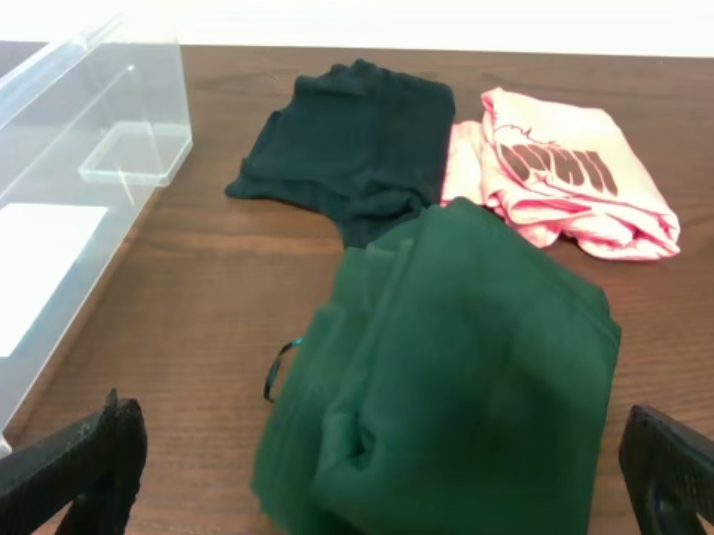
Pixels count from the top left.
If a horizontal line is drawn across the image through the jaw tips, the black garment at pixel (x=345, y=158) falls above it.
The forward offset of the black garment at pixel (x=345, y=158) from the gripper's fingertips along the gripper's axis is 294 mm.
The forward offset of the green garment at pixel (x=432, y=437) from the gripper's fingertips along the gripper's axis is 58 mm.
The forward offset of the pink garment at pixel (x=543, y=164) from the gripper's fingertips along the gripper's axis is 252 mm.
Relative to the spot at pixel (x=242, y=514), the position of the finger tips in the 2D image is higher.
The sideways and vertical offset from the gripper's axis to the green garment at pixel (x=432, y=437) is 17 mm right and 55 mm down.
